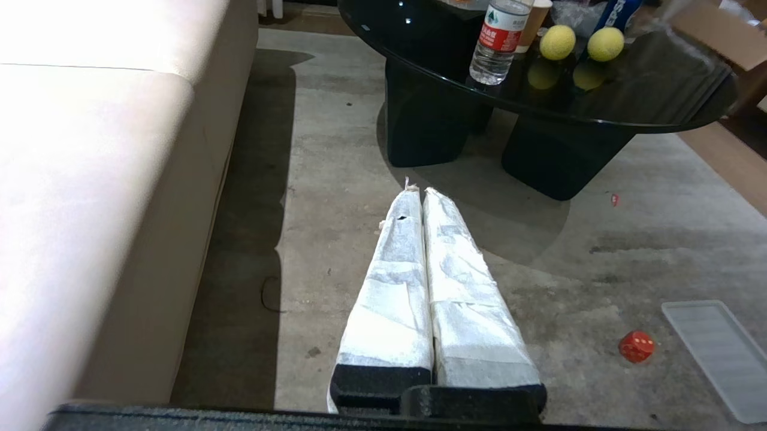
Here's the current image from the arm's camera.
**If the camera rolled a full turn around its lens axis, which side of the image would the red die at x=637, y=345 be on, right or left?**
Right

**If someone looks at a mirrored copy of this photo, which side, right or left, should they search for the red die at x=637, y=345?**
Left

